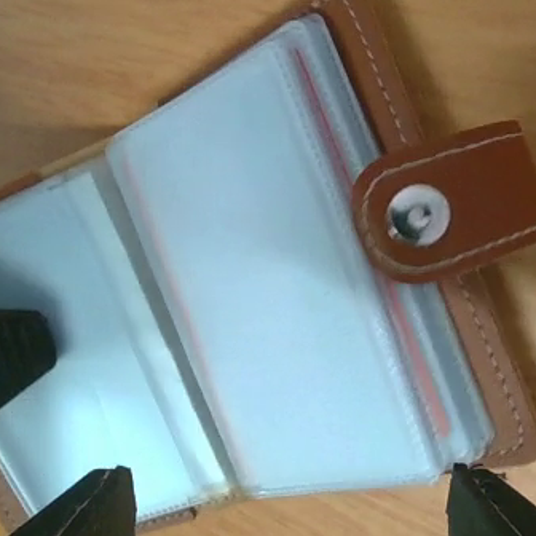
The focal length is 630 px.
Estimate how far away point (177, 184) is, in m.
0.144
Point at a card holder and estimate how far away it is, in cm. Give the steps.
Position in the image: (201, 292)
Edges: (136, 123), (345, 487)
Size in pixels = √((345 − 136)² + (487 − 123)²) = 420 px
Real size ≈ 9.6 cm
Depth = focal length × real size / size in pixels = 630 × 9.6 / 420 = 14.4 cm
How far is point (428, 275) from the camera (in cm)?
11.3
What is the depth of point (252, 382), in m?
0.146
